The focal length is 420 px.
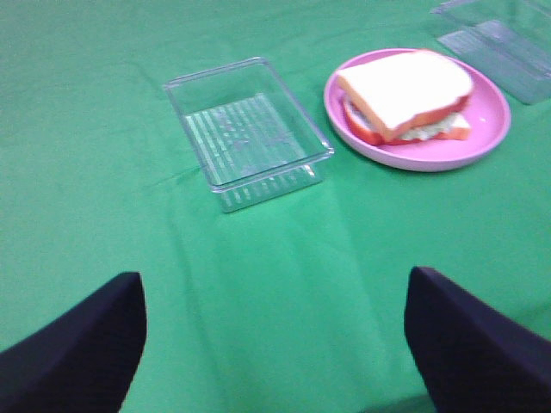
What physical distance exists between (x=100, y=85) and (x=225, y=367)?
43.2cm

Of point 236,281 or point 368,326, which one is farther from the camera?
point 236,281

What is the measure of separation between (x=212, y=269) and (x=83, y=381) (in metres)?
0.320

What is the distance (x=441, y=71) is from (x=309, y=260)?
0.283 m

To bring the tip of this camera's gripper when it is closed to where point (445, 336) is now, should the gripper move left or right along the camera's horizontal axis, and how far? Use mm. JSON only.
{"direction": "right", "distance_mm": 39}

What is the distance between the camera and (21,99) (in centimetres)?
58.0

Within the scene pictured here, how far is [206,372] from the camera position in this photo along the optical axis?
1.122 feet

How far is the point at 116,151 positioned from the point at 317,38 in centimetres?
35.3

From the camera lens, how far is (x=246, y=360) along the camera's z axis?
34.8 cm

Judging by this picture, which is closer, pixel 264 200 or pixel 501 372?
pixel 501 372

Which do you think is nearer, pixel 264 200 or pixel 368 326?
pixel 368 326

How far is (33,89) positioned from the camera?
0.594 metres

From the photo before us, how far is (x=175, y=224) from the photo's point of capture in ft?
1.432

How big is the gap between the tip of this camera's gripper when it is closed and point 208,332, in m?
0.265

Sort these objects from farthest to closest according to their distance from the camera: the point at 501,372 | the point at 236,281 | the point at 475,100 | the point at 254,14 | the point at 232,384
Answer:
the point at 254,14 > the point at 475,100 > the point at 236,281 > the point at 232,384 > the point at 501,372

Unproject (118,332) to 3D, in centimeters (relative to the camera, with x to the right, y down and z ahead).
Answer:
(-3.7, 3.4, 10.1)

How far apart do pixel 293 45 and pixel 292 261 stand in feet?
1.246

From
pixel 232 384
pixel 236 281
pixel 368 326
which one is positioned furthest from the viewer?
pixel 236 281

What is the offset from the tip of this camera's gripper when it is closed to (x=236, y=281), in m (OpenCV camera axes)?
(-0.035, 0.055, 0.272)

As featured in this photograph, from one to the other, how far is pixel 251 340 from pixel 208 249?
0.328 feet

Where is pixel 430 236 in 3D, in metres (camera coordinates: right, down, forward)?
(0.155, 0.048, 0.421)

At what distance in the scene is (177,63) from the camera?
0.627 metres

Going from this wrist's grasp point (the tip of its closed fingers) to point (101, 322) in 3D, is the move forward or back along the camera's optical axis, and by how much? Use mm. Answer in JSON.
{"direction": "back", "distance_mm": 29}

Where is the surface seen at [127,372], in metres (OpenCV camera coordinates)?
(-0.037, 0.046, 0.108)

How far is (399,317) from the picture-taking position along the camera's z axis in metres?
0.368

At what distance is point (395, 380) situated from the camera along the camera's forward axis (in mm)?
336

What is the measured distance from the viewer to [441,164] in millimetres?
454
